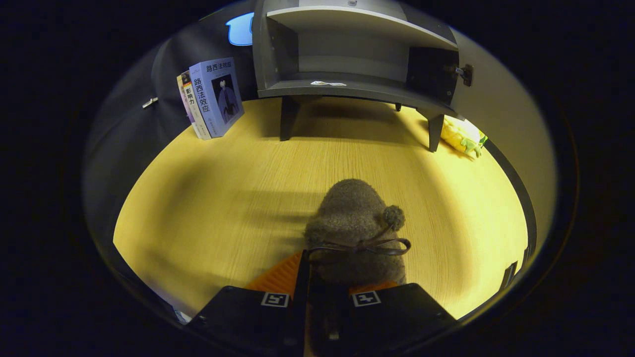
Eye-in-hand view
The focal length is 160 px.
farthest of the wooden table at (208, 198) and pixel (302, 74): pixel (302, 74)
pixel (213, 225) camera depth: 181 millimeters
distance camera to the shoe cabinet at (347, 89): 199 millimeters
closest between pixel (270, 121) and pixel (204, 115): pixel (204, 115)
